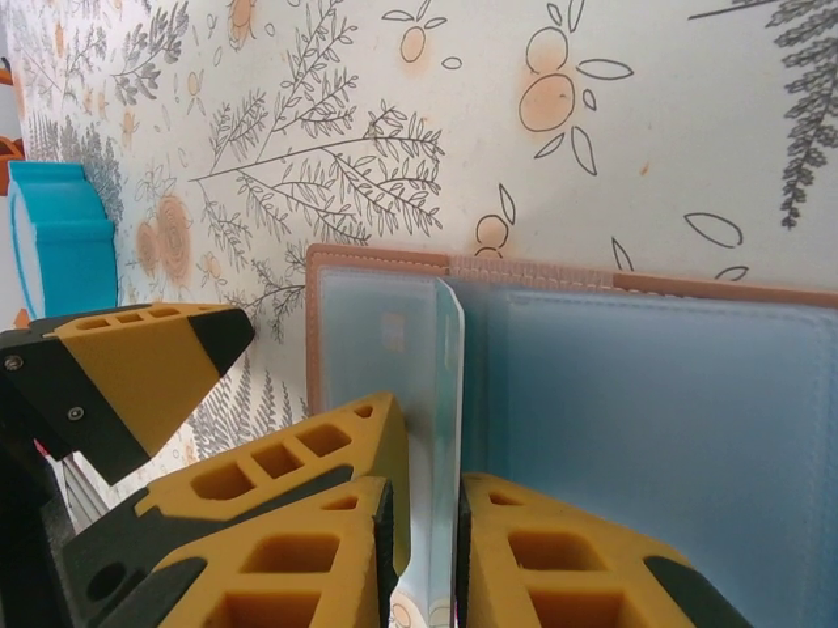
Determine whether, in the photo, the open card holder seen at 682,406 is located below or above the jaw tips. above
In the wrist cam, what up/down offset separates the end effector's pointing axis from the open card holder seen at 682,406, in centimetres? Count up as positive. +1.6
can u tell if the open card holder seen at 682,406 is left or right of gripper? right
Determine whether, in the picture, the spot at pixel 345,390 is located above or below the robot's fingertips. above
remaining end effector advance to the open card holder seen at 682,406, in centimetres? 0.6
